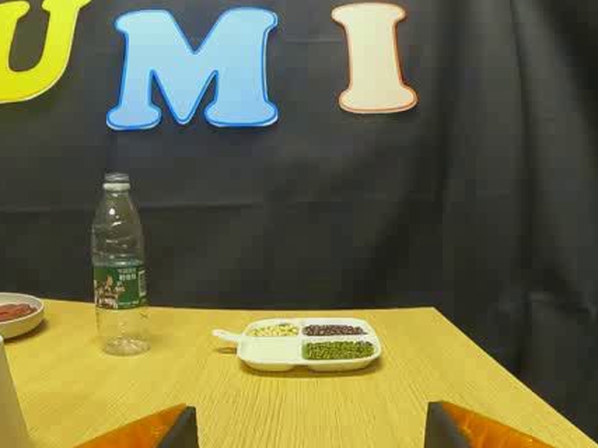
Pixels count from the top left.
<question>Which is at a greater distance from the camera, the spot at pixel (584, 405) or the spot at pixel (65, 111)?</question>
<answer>The spot at pixel (65, 111).</answer>
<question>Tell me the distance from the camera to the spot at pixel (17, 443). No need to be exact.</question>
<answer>0.21 m.</answer>
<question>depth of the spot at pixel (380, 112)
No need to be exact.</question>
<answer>0.87 m.</answer>
